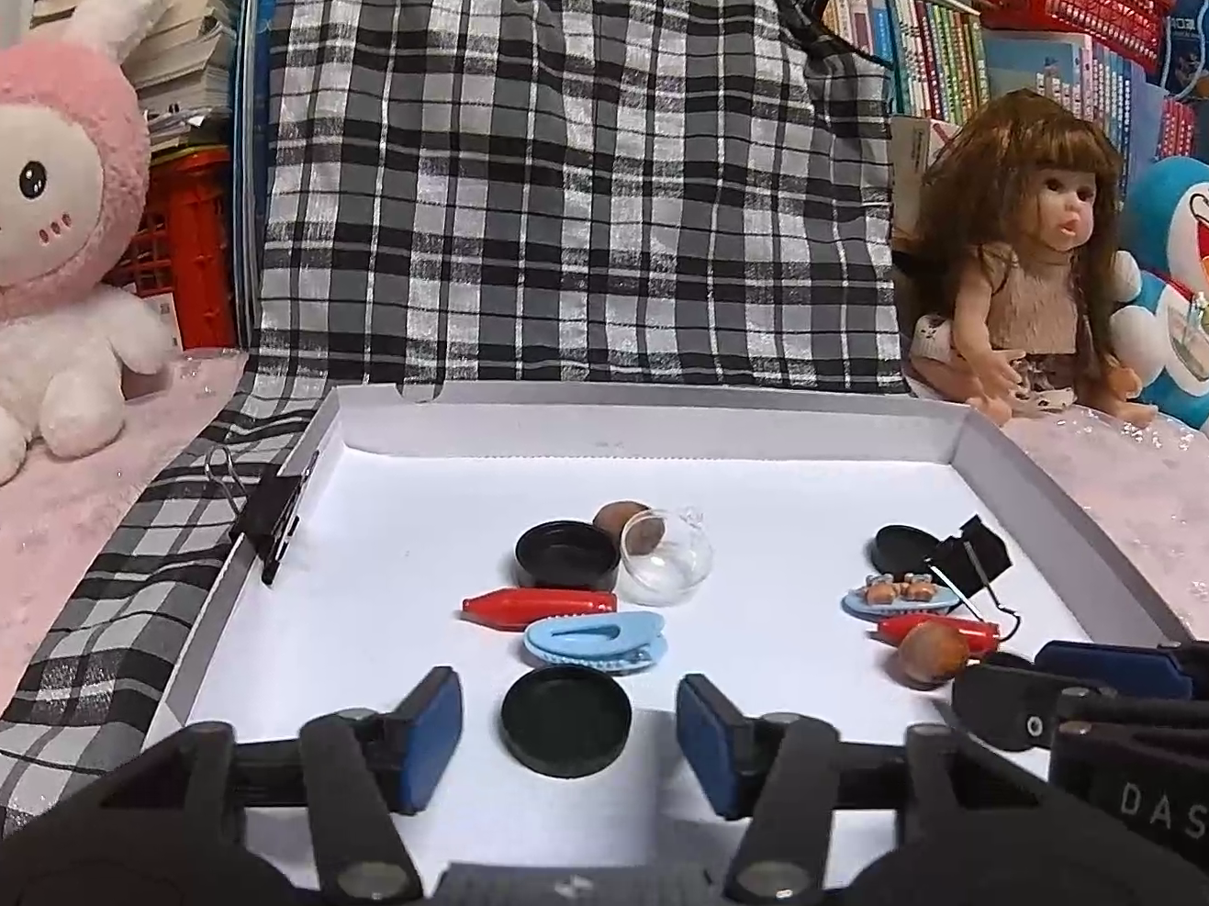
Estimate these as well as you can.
The black round cap at x=565, y=719: how wide? Roughly is fine.
3 centimeters
Give me the direct distance from the white tray at x=423, y=495 to the light-blue clip at x=596, y=640. Roughly is fine.
11 centimeters
Calculate the distance from the black round cap at x=565, y=719 to the black-and-white plaid cloth at x=581, y=172. Roughly is fine.
31 centimeters
What's the z-distance of the black round cap at x=565, y=719 from the camera? Roughly is fine.
17 centimeters
The white tray and the black-and-white plaid cloth at x=581, y=172: which is further from the camera?
the black-and-white plaid cloth
what is distance of the light-blue clip at x=596, y=640 to the camera
Roughly is fine.
19 centimeters
